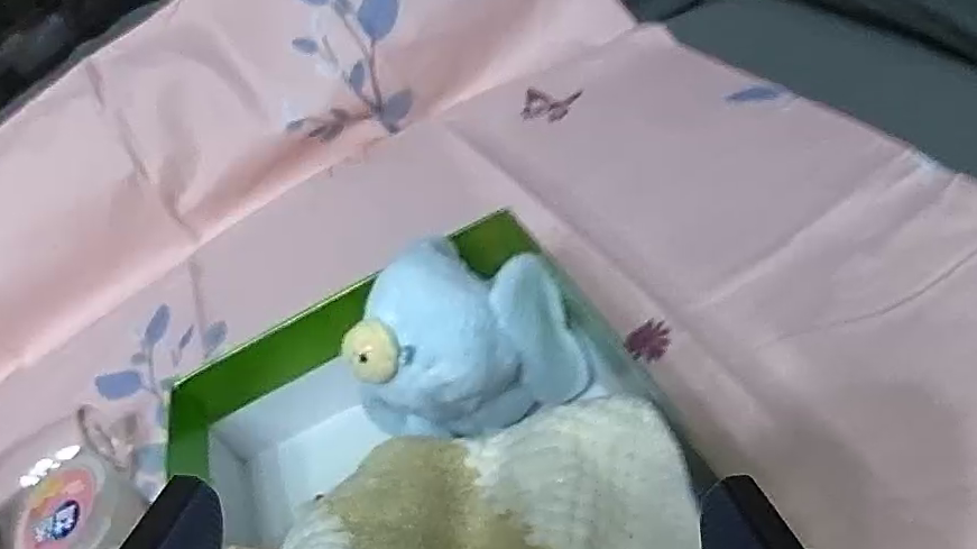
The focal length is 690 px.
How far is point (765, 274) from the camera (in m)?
0.350
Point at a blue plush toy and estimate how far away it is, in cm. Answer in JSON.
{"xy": [454, 355], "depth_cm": 26.6}
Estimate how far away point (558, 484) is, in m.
0.198
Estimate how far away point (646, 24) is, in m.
0.610
